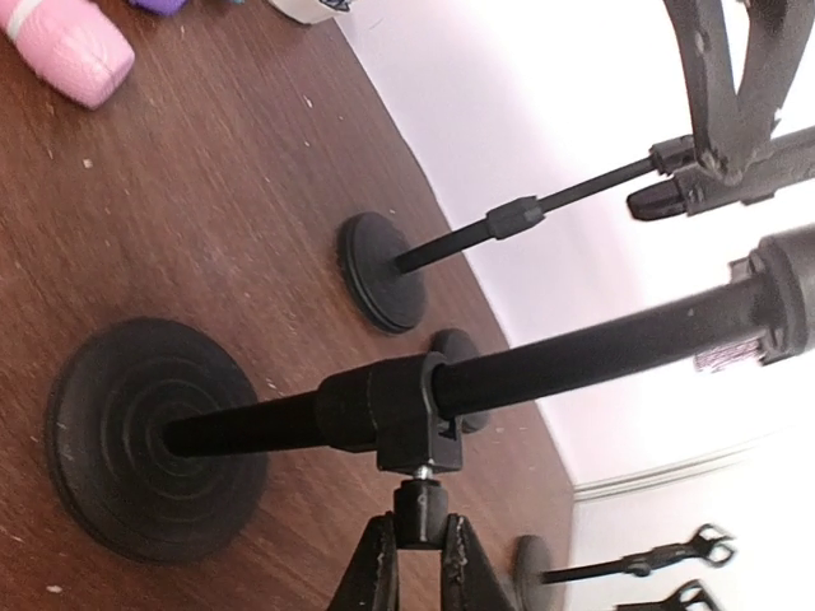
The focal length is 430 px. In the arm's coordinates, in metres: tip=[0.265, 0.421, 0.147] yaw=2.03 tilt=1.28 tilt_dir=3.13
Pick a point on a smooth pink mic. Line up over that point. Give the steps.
Smooth pink mic: at (85, 37)
Going straight down, the gripper lands at: (182, 525)
Error right in the image ≈ -0.143 m
Error up in the image ≈ 0.175 m
Image right, in the arm's axes = (cos(yaw), sin(yaw)) = (cos(2.03), sin(2.03)) = (-0.443, 0.896)
Image up, in the arm's axes = (-sin(yaw), cos(yaw)) = (-0.896, -0.443)
Move = error right · image right + error up · image up = -0.143 · (-0.443, 0.896) + 0.175 · (-0.896, -0.443) = (-0.093, -0.206) m
Goal = tip + move = (0.265, 0.421) + (-0.093, -0.206) = (0.172, 0.215) m
Distance to move = √((-0.093)² + (-0.206)²) = 0.226 m
Already lined up (within 0.02 m)? 0.226 ≥ 0.02, so no
